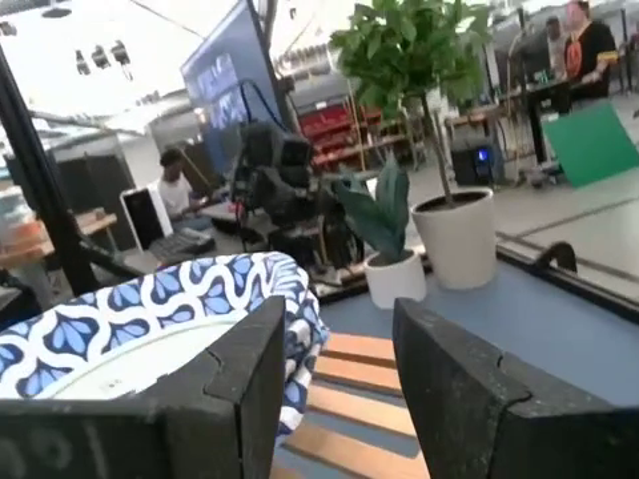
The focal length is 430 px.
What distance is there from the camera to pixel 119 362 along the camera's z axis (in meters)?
0.26

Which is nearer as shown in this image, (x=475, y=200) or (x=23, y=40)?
(x=475, y=200)

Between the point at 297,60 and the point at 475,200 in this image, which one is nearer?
the point at 475,200

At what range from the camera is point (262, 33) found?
3.596ft

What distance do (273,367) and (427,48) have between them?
61.1cm

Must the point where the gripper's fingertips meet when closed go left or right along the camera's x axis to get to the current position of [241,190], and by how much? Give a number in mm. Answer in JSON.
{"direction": "left", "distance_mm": 117}

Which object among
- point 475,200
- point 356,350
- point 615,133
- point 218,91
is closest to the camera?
point 356,350

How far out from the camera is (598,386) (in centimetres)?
43.0

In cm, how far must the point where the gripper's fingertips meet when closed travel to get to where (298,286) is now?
9.2

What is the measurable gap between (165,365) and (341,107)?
195.29 inches

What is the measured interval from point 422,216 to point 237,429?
2.177 feet

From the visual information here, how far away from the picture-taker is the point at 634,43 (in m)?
5.11

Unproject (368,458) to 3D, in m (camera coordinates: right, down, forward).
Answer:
(0.020, 0.093, 0.183)

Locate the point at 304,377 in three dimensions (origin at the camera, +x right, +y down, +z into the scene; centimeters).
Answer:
(-0.6, 5.5, 17.3)

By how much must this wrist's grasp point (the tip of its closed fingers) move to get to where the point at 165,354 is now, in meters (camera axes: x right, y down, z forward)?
(-0.097, 0.049, 0.143)

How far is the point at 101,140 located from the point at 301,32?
2.49 meters

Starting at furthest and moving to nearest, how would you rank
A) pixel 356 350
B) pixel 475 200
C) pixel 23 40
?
pixel 23 40 > pixel 475 200 > pixel 356 350

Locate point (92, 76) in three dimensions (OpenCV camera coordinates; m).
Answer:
(-2.243, -1.608, 4.159)

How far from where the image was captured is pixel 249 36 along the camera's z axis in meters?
1.13

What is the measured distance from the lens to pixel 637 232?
10.161 feet

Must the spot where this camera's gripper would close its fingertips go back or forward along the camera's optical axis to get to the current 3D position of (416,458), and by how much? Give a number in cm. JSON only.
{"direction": "forward", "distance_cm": 6.8}

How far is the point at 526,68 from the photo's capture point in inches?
198.44

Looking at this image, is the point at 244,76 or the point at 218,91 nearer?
the point at 244,76

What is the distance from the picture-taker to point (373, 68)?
0.63 meters

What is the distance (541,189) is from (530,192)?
118 mm

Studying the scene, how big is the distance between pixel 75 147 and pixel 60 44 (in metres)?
0.96

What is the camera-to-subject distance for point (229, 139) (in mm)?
1481
